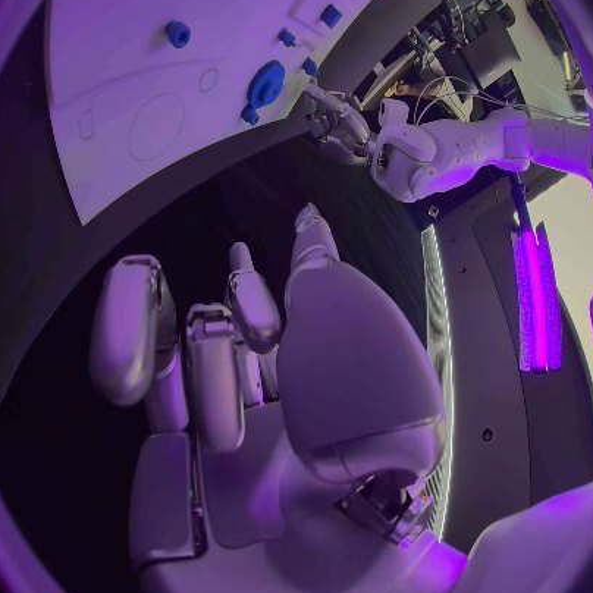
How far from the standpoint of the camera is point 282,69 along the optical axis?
0.190 metres

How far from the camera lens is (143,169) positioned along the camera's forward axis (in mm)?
153

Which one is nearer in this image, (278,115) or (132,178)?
(132,178)

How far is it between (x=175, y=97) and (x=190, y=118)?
3.7 cm

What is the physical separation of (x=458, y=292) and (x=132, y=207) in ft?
7.175

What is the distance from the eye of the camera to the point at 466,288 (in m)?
1.450

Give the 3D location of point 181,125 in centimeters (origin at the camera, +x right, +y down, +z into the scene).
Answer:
(-12.1, -14.1, 15.5)

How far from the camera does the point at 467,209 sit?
6.224ft

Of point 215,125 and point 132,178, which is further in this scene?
point 215,125

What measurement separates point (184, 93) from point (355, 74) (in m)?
0.549

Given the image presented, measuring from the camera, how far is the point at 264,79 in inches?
7.27

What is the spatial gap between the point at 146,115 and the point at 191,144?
0.293 ft

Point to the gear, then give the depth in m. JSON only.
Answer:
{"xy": [262, 84], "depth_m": 0.189}

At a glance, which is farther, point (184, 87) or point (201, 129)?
point (201, 129)

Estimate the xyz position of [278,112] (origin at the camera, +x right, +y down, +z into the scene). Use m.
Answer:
(-0.035, -0.280, 0.312)

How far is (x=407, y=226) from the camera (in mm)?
2247

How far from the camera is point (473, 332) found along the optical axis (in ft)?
3.924

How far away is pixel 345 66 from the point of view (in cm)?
33.7

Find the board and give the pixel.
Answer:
[125,22]
